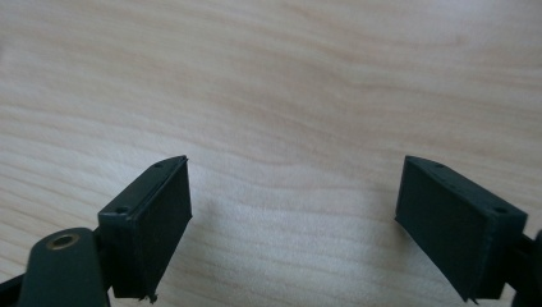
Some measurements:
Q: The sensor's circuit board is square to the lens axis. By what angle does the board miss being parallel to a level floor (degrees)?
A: 23
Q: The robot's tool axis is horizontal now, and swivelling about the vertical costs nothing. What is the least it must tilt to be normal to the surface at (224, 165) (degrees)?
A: 90
